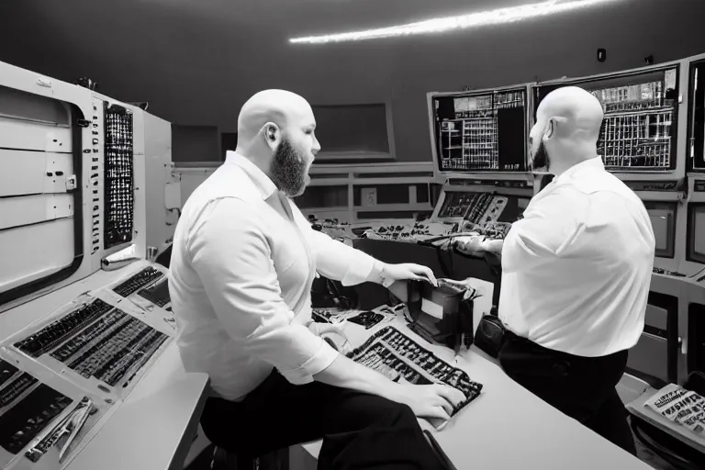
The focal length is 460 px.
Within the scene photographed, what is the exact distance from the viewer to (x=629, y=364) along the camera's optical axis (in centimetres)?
239

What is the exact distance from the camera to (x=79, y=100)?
1634 mm

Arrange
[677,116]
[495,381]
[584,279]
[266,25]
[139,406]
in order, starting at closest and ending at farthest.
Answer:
[139,406] < [495,381] < [584,279] < [677,116] < [266,25]

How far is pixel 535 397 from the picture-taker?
1093mm

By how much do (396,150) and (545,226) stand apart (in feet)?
9.37

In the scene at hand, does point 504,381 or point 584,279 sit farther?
point 584,279

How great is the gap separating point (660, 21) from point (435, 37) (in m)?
1.49

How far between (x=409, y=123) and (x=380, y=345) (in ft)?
9.90

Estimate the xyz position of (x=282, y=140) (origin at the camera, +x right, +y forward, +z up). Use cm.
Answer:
(-18, 117, 24)

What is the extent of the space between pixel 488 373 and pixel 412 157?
314 centimetres

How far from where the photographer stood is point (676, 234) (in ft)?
7.37

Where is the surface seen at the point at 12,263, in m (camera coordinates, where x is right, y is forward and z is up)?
(-1.02, 1.37, -0.09)

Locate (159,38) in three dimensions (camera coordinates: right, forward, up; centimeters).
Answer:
(-146, 344, 149)

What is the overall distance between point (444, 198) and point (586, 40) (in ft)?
4.78

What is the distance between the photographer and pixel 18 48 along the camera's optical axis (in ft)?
10.4

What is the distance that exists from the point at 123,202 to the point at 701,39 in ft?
11.2

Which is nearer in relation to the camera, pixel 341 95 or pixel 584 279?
pixel 584 279

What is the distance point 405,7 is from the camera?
344 cm

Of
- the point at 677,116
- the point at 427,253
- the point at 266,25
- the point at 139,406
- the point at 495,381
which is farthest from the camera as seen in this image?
the point at 266,25

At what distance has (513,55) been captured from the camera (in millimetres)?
3473

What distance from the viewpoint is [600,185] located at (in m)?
1.38

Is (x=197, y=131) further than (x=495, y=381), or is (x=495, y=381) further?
(x=197, y=131)

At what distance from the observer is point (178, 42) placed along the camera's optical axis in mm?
3492
